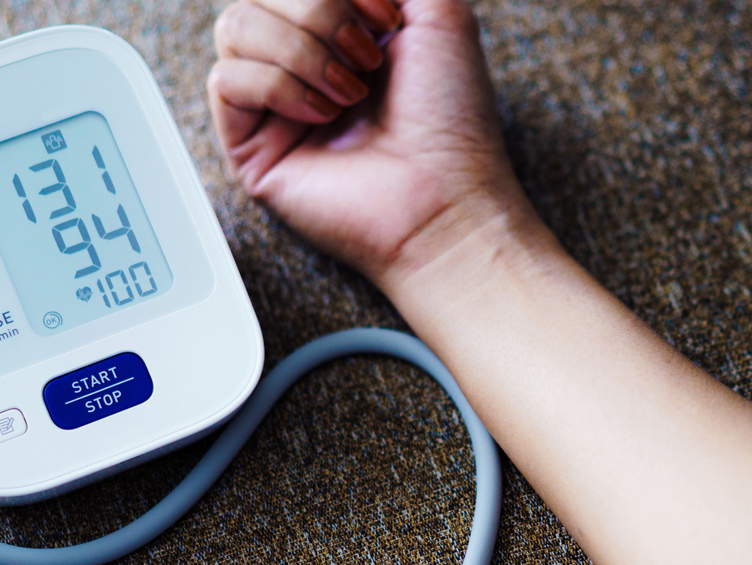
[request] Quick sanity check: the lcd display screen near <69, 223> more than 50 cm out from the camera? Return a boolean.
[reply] False
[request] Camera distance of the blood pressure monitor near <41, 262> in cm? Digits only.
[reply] 42.2
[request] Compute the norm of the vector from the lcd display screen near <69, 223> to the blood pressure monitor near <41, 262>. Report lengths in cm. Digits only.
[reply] 1.5
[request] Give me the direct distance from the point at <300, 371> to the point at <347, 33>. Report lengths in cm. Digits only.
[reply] 11.5
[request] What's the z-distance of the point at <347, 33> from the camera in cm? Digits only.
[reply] 46.1
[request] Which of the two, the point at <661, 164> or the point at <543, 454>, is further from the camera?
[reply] point at <661, 164>
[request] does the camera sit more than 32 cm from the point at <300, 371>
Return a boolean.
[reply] True
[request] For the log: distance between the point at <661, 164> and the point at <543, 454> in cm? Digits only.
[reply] 13.0
